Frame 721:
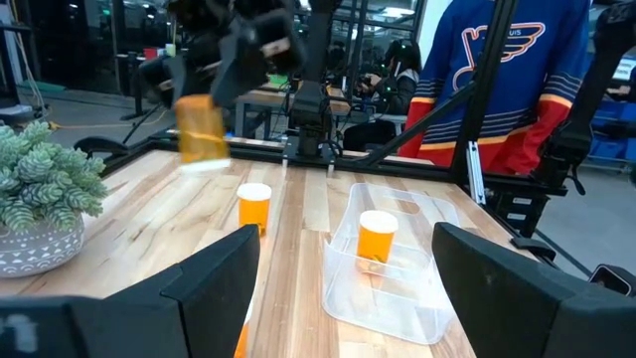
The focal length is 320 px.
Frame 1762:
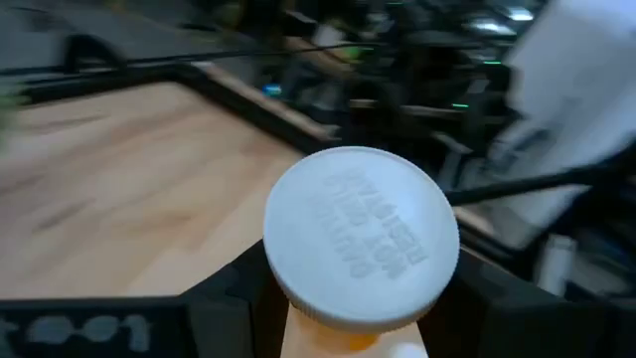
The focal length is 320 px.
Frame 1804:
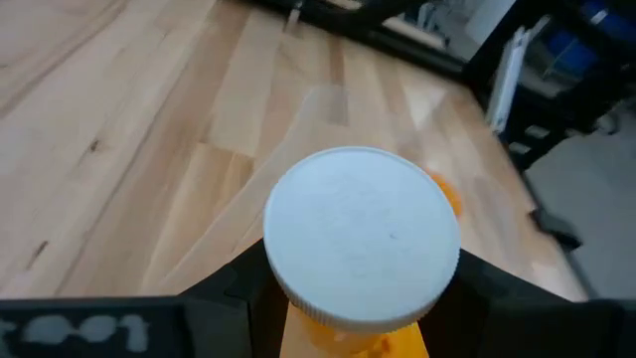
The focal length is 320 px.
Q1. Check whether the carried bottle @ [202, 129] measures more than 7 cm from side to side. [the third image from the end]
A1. No

